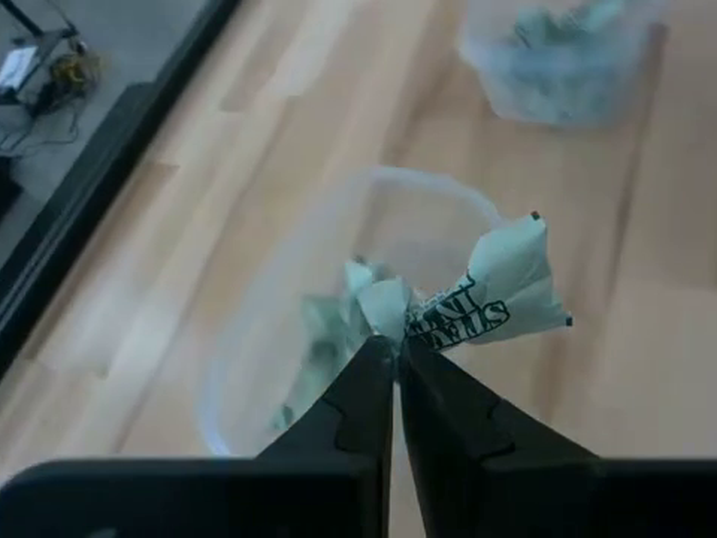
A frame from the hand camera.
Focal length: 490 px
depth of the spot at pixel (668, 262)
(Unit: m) 0.201 m
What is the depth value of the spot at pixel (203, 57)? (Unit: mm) 436 mm
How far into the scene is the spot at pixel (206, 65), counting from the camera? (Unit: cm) 42.9 cm
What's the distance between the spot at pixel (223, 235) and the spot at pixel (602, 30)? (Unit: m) 0.236 m
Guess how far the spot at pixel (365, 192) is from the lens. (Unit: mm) 285 mm
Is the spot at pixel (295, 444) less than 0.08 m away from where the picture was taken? yes
